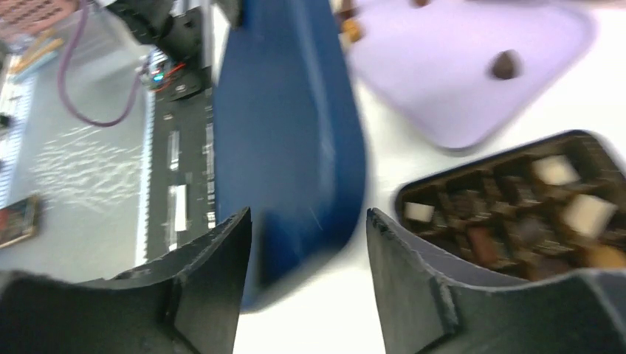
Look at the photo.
<question>In a per-half count of items, which half's total, left or right, does the lilac tray near <420, 58> add to?</question>
<answer>right</answer>
<question>Scanning this image right to left, as in Arabic, would you reach the lilac tray near <420, 58> before or after the centre?</question>
<answer>before</answer>
